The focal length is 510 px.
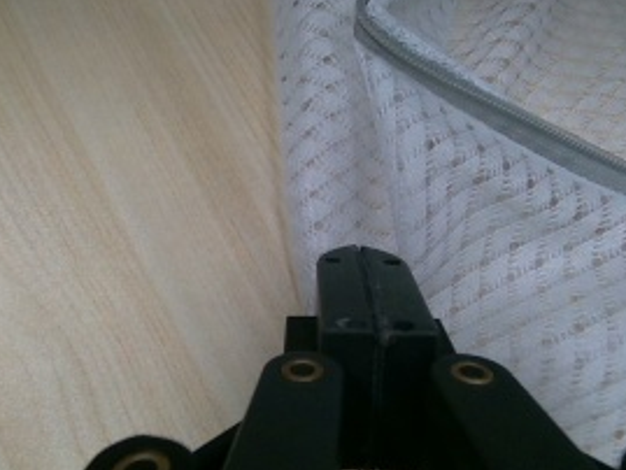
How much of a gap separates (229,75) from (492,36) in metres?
0.075

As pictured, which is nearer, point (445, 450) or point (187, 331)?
point (445, 450)

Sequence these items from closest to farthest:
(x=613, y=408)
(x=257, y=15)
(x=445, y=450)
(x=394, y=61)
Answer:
1. (x=445, y=450)
2. (x=613, y=408)
3. (x=394, y=61)
4. (x=257, y=15)

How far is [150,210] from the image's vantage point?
11.6 centimetres

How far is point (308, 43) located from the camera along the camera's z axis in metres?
0.129

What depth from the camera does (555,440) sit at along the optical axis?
0.055 m

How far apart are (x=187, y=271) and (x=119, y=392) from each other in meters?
0.029

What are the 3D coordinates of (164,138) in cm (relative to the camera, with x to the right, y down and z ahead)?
(-3.6, -2.3, 12.2)

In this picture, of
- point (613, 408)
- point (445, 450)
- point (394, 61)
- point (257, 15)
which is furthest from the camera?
point (257, 15)

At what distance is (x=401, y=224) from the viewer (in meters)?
0.104

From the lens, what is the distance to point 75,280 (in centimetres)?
10.8

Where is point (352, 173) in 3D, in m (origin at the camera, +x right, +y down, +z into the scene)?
(0.008, -0.013, 0.107)

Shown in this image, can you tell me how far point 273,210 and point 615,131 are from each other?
102mm

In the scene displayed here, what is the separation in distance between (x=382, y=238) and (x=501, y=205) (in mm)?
24

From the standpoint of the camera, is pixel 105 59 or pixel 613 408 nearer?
pixel 613 408

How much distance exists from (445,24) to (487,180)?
2.52 inches

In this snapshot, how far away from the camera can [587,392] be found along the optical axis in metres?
0.092

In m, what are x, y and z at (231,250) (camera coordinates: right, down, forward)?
(-0.019, 0.004, 0.115)

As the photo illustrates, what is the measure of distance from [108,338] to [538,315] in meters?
0.086

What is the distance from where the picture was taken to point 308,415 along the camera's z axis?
60mm

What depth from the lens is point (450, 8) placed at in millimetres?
146

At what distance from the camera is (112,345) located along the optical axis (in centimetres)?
10.5
